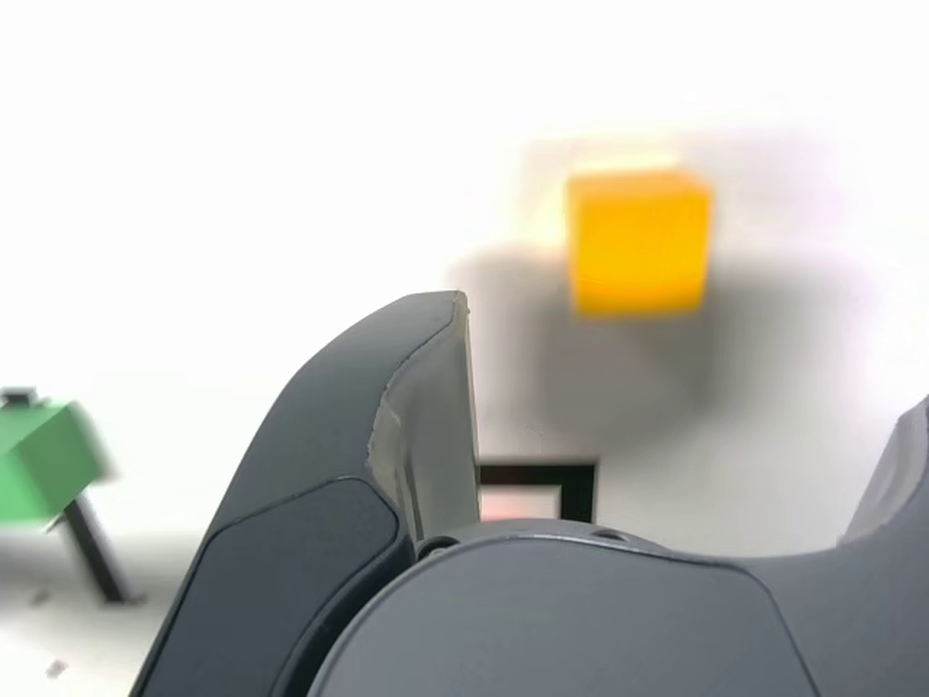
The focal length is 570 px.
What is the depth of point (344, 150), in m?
0.210
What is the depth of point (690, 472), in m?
0.261
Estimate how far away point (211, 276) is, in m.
0.237
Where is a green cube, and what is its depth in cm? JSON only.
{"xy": [50, 461], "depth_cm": 25.8}
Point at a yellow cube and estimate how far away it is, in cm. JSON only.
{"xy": [636, 224], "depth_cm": 16.9}
